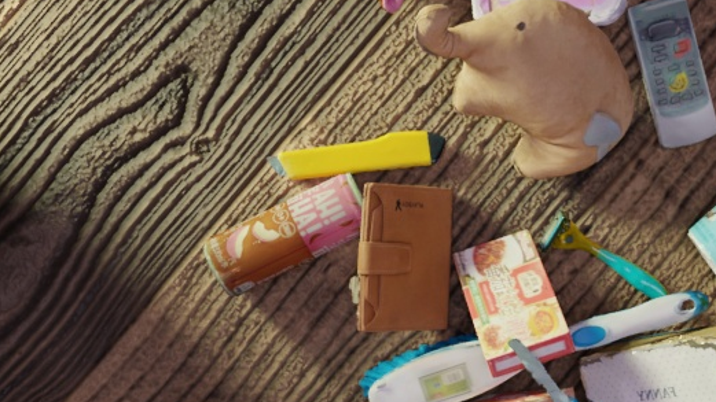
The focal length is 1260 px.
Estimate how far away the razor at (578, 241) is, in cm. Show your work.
Opposite edges: (550, 220), (659, 297)
Real span across the view ≈ 12.3 cm
Apparent span = √((659 − 550)² + (297 − 220)²) = 133 px
Depth = focal length × real span / apparent span = 1260 × 12.3 / 133 = 116.5 cm
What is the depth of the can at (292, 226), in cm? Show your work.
Opposite edges: (212, 271), (360, 196)
Real span across the view ≈ 14.9 cm
Apparent span = √((360 − 212)² + (271 − 196)²) = 166 px
Depth = focal length × real span / apparent span = 1260 × 14.9 / 166 = 113.1 cm
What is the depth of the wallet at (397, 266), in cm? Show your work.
Opposite edges: (408, 185), (399, 330)
Real span across the view ≈ 13.0 cm
Apparent span = √((408 − 399)² + (330 − 185)²) = 145 px
Depth = focal length × real span / apparent span = 1260 × 13.0 / 145 = 113.0 cm
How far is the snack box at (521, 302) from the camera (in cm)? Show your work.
Opposite edges: (503, 236), (546, 362)
Real span across the view ≈ 11.7 cm
Apparent span = √((546 − 503)² + (362 − 236)²) = 133 px
Depth = focal length × real span / apparent span = 1260 × 11.7 / 133 = 110.8 cm
